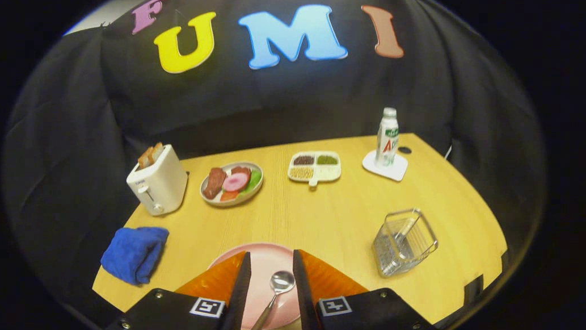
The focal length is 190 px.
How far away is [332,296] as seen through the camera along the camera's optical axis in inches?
2.76

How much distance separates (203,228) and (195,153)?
1.677 feet

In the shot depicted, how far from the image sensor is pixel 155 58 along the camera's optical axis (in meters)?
0.48

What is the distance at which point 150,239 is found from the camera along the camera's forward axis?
289 mm

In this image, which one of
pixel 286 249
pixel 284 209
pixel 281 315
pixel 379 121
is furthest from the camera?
pixel 379 121

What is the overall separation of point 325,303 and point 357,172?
514 millimetres

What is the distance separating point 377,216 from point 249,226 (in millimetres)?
290

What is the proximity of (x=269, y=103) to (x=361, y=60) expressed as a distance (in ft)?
1.34

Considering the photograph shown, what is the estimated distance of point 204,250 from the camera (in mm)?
326

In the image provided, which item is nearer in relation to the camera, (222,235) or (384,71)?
(222,235)

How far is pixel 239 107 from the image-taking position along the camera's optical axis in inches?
26.22

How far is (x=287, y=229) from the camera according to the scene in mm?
372

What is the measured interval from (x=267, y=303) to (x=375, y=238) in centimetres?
22.4

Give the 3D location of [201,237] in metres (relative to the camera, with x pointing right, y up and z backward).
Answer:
(-0.210, -0.190, -0.359)

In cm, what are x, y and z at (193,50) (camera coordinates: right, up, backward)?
(-35.8, 51.6, -50.2)

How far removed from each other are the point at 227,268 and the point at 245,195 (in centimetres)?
36.0

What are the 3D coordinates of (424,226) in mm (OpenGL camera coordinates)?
(294, -144, -310)

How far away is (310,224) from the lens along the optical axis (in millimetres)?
377

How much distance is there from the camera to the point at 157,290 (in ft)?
0.17

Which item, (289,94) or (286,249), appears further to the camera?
(289,94)

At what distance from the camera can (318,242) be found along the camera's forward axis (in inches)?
13.07

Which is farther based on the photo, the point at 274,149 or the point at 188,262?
the point at 274,149

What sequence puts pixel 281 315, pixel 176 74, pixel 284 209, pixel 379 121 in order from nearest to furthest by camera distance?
pixel 281 315, pixel 284 209, pixel 176 74, pixel 379 121
